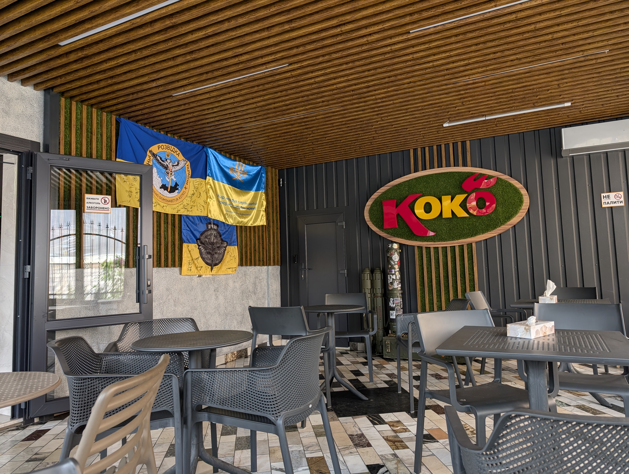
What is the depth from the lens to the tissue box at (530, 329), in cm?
200.3
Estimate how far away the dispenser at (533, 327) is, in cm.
200.4
